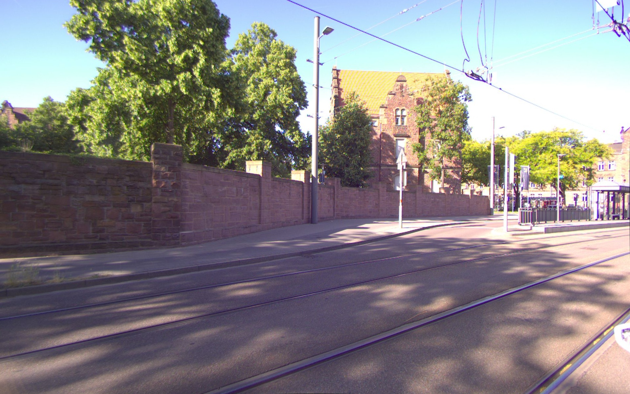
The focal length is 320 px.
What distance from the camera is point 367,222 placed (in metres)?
18.0

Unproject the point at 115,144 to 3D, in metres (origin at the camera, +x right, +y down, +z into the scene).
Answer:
(-10.24, -2.67, 16.42)

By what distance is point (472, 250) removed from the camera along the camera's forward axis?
1002 centimetres

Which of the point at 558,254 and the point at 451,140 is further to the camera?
the point at 451,140

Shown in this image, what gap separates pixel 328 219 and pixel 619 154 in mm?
92251

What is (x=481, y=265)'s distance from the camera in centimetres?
766

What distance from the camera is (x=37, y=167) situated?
24.5 ft

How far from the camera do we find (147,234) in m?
8.72

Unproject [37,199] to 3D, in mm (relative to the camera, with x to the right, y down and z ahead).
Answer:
(-6504, 3, 7504)

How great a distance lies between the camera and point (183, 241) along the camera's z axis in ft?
30.0

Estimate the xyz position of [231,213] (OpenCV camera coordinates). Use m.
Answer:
(-3.01, 0.48, 11.35)

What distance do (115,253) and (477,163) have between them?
207 ft

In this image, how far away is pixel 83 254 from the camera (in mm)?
7466

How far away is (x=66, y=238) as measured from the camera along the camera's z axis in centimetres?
779

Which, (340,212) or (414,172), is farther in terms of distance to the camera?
(414,172)

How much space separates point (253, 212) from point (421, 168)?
1274 inches

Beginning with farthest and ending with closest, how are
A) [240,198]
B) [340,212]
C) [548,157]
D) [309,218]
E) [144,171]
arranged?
[548,157]
[340,212]
[309,218]
[240,198]
[144,171]

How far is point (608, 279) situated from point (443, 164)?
4010 cm

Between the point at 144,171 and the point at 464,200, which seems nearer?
the point at 144,171

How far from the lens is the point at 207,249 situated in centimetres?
855

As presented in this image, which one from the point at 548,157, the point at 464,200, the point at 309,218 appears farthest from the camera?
the point at 548,157

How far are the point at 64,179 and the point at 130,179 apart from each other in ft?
4.47

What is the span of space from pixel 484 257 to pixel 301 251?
198 inches
